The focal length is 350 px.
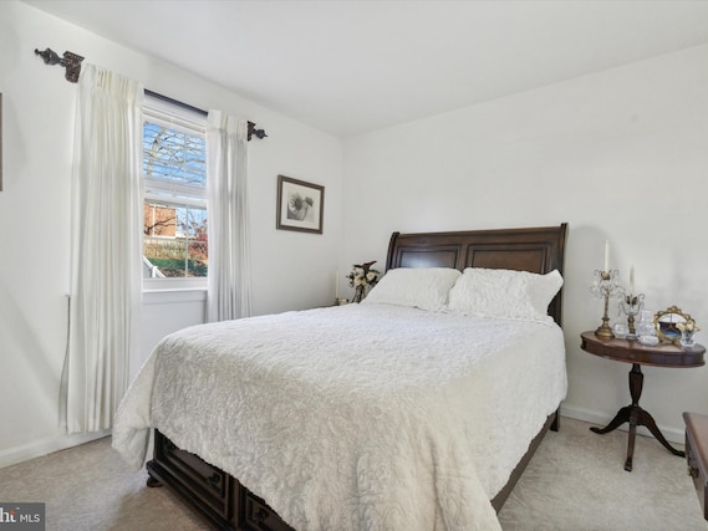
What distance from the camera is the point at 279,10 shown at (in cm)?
208

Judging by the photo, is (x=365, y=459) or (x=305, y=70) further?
(x=305, y=70)

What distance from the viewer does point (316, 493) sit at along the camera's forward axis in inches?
40.9

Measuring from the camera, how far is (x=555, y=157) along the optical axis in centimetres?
283

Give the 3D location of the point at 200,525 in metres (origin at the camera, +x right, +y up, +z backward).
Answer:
(-0.67, -1.15, -1.57)

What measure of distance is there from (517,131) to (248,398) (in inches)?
117

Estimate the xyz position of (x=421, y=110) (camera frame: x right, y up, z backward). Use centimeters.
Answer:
(65, 150, -341)

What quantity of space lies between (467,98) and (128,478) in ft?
12.0

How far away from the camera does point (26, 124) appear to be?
6.90 ft

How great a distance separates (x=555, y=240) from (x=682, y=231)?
74 centimetres

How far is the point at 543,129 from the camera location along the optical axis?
2902mm

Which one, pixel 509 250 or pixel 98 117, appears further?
pixel 509 250

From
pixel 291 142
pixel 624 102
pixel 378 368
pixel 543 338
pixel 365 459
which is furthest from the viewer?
pixel 291 142

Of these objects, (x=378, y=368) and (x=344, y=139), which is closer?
(x=378, y=368)

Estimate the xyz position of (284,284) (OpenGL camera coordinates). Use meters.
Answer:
(-0.71, -0.19, -3.63)

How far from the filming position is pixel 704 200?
90.0 inches

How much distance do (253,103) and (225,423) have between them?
2.91m

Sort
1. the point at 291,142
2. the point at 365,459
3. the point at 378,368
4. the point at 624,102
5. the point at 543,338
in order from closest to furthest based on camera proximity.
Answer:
the point at 365,459
the point at 378,368
the point at 543,338
the point at 624,102
the point at 291,142

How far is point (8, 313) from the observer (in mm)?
2053

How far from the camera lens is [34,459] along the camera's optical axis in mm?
2105

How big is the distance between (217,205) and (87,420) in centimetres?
172

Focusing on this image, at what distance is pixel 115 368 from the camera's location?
7.78ft

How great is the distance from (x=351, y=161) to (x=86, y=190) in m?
2.68
